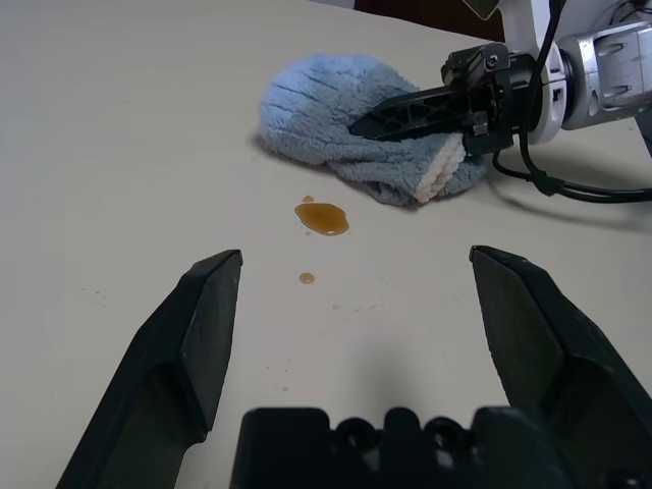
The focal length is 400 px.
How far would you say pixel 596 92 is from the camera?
0.26m

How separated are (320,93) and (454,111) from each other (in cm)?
9.5

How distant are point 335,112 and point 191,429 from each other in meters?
0.24

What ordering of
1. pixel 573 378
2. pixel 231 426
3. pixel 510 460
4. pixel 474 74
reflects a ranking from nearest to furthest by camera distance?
pixel 510 460, pixel 573 378, pixel 231 426, pixel 474 74

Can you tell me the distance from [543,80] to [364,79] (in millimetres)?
117

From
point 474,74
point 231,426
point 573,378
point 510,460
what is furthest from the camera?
point 474,74

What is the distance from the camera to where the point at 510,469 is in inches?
2.08

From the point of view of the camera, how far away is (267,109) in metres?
0.29

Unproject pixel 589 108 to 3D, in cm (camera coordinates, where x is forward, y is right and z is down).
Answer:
(26.4, 17.4, -9.1)

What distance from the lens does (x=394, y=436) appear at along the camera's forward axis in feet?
0.19

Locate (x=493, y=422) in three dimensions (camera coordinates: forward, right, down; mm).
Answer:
(59, 25, 26)

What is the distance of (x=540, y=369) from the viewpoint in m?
0.08

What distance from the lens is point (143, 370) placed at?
7.3cm

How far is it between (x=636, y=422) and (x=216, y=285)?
89 millimetres

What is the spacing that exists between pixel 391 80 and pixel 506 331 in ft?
0.77

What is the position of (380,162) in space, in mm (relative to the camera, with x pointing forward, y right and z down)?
(283, 38, -59)

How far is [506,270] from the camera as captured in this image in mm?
101

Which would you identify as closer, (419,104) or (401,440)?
(401,440)

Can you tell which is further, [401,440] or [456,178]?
[456,178]

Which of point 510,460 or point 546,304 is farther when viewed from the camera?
point 546,304

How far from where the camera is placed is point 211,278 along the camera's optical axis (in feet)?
0.33

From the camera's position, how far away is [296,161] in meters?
0.31

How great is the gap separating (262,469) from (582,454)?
60 mm
